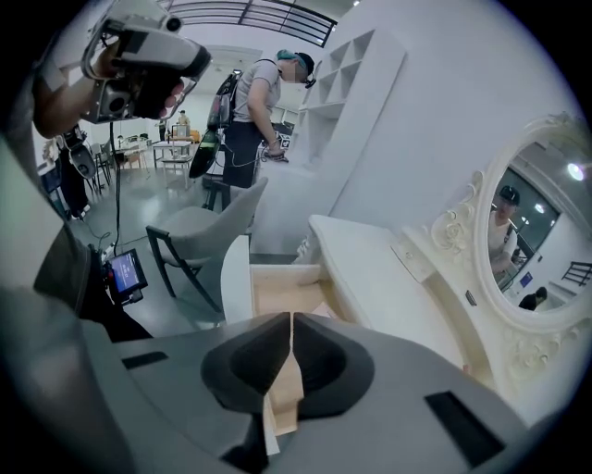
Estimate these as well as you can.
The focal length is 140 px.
What's the depth to the spot at column 381, row 151? A rough figure will do.
Answer: About 26 inches
Range to the spot at column 306, row 191? A rough figure will do.
Answer: About 37 inches
How far does the spot at column 373, row 236 lie from the point of view of this shot? A rough figure will do.
Answer: About 19 inches
What distance is the spot at column 295, row 141 from the camera at? A rough figure will do.
Answer: About 51 inches
